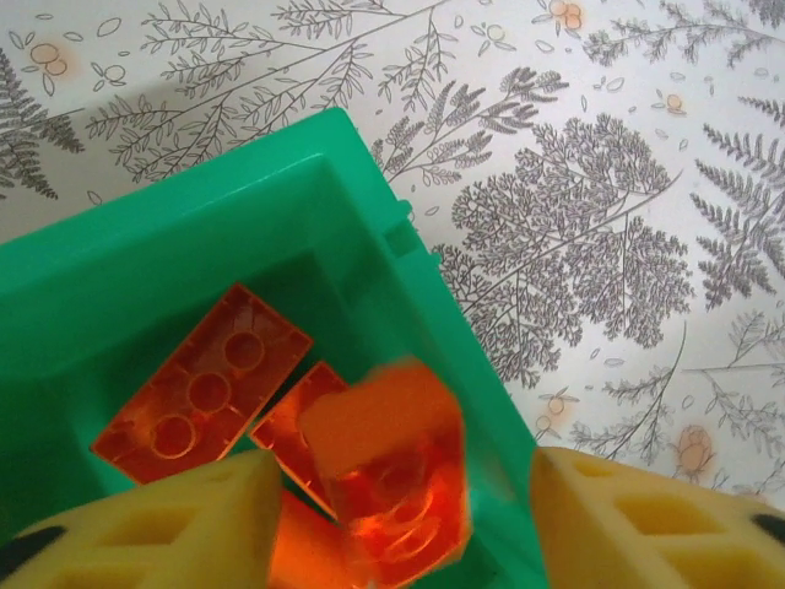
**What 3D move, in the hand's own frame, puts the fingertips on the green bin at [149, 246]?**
2.2 inches left, 1.4 inches up, 1.1 inches forward

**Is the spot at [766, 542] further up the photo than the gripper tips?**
no

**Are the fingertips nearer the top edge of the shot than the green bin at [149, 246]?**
no

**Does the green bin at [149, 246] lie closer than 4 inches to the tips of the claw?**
yes

